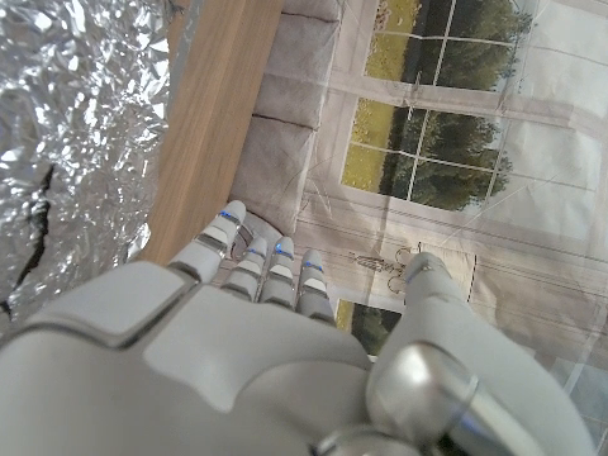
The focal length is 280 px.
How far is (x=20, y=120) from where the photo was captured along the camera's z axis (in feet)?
0.373

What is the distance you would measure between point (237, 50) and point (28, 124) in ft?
0.996

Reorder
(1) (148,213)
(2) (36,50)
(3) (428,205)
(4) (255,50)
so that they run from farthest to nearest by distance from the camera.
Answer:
(3) (428,205) → (4) (255,50) → (1) (148,213) → (2) (36,50)

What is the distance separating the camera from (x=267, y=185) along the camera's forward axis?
516mm

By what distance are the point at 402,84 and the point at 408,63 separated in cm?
3.3

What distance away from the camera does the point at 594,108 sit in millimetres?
481

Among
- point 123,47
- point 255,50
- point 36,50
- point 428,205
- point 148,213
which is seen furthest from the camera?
point 428,205

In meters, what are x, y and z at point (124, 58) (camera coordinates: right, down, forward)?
(-0.108, -0.094, 0.170)

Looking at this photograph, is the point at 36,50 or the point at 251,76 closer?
the point at 36,50

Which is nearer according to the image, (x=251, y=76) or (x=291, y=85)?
(x=251, y=76)

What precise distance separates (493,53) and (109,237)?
607 mm

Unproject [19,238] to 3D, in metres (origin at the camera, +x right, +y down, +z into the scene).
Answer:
(-0.123, 0.004, 0.118)

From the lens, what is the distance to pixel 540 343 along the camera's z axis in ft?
1.634

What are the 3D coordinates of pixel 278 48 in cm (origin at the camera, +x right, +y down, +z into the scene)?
(-4.9, -30.6, 53.1)

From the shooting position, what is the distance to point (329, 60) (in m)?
0.525

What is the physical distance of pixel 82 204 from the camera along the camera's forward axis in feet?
0.495

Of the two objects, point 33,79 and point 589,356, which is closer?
point 33,79

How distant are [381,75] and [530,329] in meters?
0.494

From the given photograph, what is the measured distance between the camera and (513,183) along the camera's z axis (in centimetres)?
48.7

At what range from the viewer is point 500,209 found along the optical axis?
0.496 metres

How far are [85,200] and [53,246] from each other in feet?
0.092

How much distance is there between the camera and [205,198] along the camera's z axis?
15.30 inches
